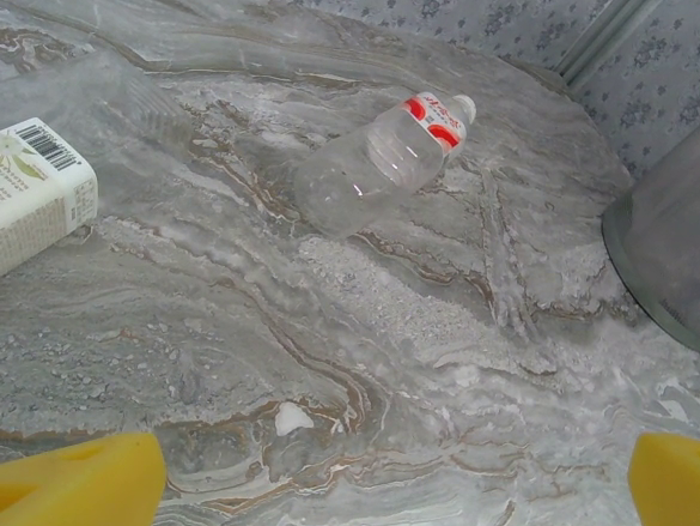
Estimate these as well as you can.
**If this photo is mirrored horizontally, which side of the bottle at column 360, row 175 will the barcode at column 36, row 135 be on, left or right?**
right

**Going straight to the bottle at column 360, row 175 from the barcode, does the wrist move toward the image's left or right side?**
right

